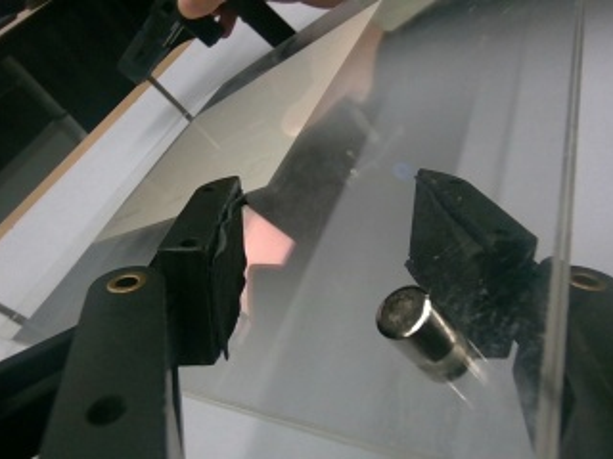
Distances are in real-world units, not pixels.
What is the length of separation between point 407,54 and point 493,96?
0.09 metres

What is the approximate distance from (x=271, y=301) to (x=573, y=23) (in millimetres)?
237

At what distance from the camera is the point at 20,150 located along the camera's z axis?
1.66m

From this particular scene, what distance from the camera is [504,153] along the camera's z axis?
7.91 inches

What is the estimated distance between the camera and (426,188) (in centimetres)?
10.0

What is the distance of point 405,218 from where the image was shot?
0.20 metres

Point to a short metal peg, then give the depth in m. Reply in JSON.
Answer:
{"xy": [426, 333], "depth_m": 0.084}

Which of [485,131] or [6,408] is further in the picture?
[485,131]

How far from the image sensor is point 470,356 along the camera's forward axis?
82mm

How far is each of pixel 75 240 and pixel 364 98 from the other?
0.25 m

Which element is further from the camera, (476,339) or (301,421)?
(301,421)

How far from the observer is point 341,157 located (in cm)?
25.0

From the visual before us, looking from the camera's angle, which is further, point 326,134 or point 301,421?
point 326,134

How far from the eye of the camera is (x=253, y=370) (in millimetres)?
177

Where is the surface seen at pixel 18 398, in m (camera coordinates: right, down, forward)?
(-0.045, 0.027, 0.065)

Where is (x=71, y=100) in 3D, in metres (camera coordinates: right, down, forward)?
(-0.987, -0.544, 1.739)

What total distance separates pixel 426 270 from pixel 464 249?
20 mm

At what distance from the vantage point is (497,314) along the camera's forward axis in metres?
0.08
